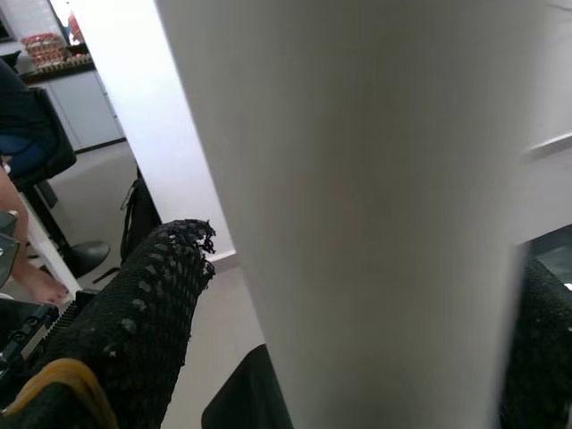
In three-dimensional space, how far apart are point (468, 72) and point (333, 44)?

approx. 1 inch

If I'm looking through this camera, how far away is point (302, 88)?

approx. 3 inches

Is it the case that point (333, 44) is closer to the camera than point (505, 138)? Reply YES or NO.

NO

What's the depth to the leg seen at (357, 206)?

approx. 2 inches

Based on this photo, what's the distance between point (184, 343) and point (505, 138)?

approx. 3 inches

